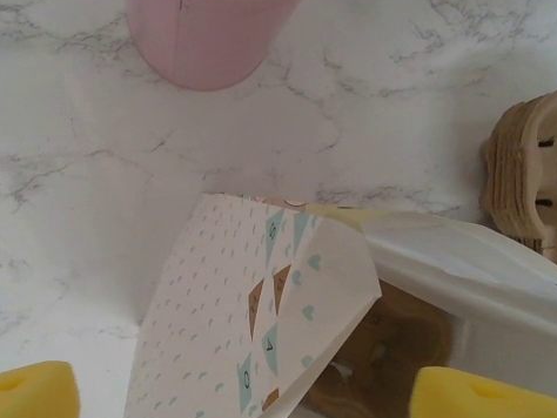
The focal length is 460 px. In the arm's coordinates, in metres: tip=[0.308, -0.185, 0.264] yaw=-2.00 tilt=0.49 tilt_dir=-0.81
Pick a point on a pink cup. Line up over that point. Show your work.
Pink cup: pixel (202, 36)
Spot straight below the gripper: (181, 265)
Offset right in the picture ~ 0.003 m
Offset up in the picture ~ 0.127 m
Picture right, in the arm's axes = (cos(yaw), sin(yaw)) = (cos(-2.00), sin(-2.00)) = (-0.416, -0.909)
Picture up, in the arm's axes = (-sin(yaw), cos(yaw)) = (0.909, -0.416)
Move = offset right * picture right + offset up * picture up = 0.003 * (-0.416, -0.909) + 0.127 * (0.909, -0.416) = (0.114, -0.056) m
New position = tip + move = (0.308, -0.185) + (0.114, -0.056) = (0.422, -0.241) m
Length of the move = sqrt(0.114**2 + (-0.056)**2) = 0.127 m
Lined up to begin with (within 0.02 m)? 0.127 >= 0.02, so no
